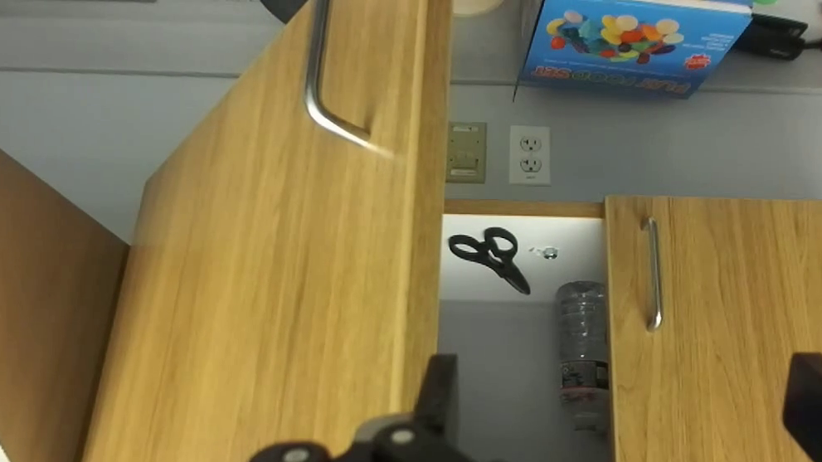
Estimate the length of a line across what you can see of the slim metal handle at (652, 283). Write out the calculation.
Real span ≈ 11.0 cm
Edges: (649, 217), (655, 329)
Span in the image = √((655 - 649)² + (329 - 217)²) = 112 px
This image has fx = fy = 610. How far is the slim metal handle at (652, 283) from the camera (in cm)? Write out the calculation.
Depth = focal length · real span / span in the image = 610 · 11.0 / 112 = 59.9 cm
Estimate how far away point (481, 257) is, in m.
0.711
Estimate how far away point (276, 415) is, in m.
0.269
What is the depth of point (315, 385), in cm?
25.1
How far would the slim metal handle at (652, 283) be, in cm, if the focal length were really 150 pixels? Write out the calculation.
Depth = focal length · real span / span in the image = 150 · 11.0 / 112 = 14.7 cm
